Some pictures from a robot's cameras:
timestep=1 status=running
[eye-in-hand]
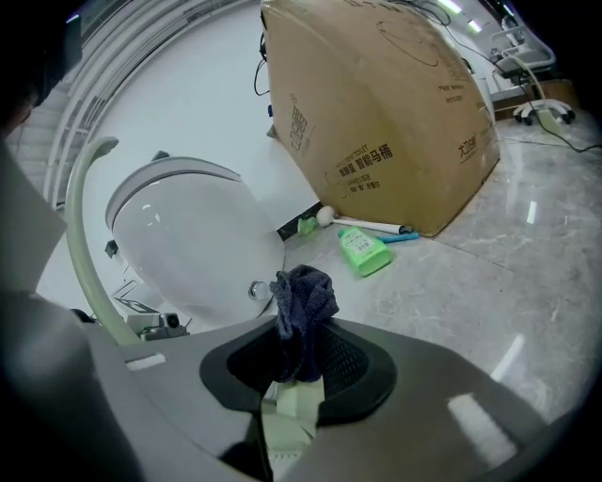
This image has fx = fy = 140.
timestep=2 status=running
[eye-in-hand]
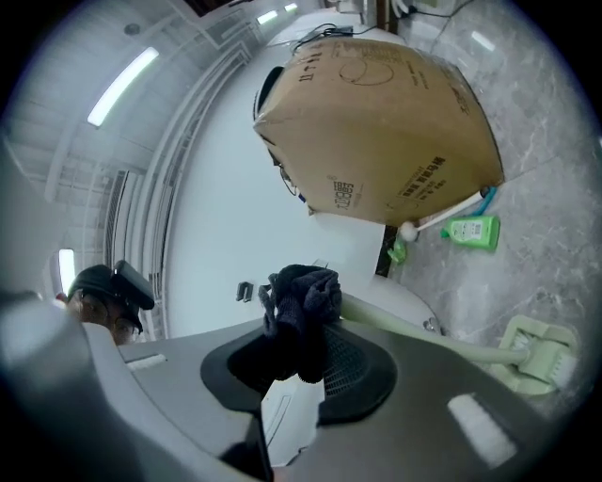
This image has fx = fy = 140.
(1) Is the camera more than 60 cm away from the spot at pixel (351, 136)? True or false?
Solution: False
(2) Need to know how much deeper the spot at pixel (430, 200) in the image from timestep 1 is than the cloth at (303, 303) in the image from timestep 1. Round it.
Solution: Relative to the camera, the spot at pixel (430, 200) in the image from timestep 1 is deeper than the cloth at (303, 303) in the image from timestep 1 by 11 cm.
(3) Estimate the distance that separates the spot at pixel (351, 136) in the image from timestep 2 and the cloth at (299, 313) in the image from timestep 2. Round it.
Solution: distance from the spot at pixel (351, 136) in the image from timestep 2 to the cloth at (299, 313) in the image from timestep 2 is roughly 36 cm
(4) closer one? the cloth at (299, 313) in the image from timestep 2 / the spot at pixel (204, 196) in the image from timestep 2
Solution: Of the two, the cloth at (299, 313) in the image from timestep 2 and the spot at pixel (204, 196) in the image from timestep 2, the one nearest the camera is the cloth at (299, 313) in the image from timestep 2.
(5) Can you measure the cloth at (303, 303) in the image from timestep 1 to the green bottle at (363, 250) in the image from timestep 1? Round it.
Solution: The cloth at (303, 303) in the image from timestep 1 and the green bottle at (363, 250) in the image from timestep 1 sit about 22 cm from each other.
